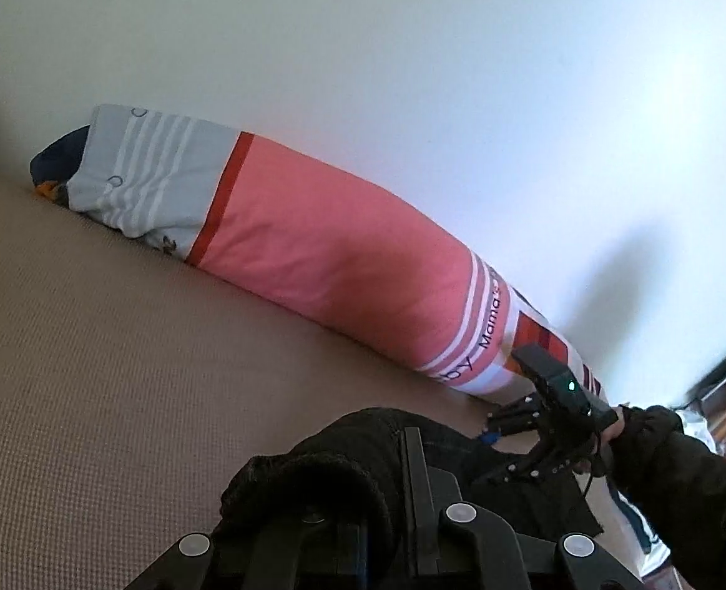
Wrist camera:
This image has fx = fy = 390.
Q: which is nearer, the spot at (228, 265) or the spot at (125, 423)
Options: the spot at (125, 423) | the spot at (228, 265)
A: the spot at (125, 423)
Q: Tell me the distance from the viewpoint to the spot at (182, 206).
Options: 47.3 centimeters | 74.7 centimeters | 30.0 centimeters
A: 30.0 centimeters
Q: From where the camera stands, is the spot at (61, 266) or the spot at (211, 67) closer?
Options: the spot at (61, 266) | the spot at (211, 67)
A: the spot at (61, 266)
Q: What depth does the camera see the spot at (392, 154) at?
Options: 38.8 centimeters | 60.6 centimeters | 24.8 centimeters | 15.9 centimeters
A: 38.8 centimeters
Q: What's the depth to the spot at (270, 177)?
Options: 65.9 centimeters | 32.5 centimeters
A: 32.5 centimeters
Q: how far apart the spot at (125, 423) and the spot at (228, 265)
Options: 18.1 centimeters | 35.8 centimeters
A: 18.1 centimeters
